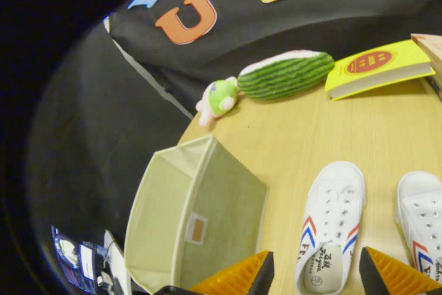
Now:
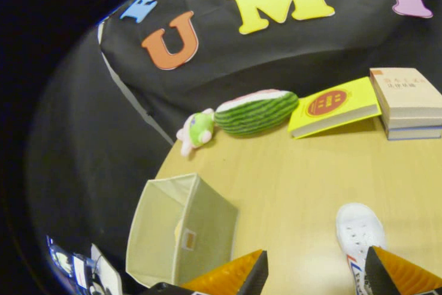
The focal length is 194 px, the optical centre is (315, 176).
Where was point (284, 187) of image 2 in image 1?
[324, 153]
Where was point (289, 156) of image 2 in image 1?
[328, 119]
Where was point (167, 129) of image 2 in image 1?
[186, 104]
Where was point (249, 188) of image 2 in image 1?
[279, 156]
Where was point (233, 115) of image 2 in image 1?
[260, 76]
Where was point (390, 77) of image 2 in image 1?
[435, 41]
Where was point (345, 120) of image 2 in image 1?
[393, 78]
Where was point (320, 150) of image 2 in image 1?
[366, 113]
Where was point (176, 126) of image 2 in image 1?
[196, 99]
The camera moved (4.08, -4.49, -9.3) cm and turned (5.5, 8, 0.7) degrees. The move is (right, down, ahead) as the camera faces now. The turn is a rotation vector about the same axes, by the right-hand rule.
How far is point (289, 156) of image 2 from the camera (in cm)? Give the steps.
Same point in image 1: (328, 119)
Lens distortion: too large to triangulate
Estimated depth ≈ 53.6 cm
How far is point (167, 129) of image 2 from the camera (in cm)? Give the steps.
Same point in image 1: (186, 104)
Lens distortion: too large to triangulate
Estimated depth ≈ 84.2 cm
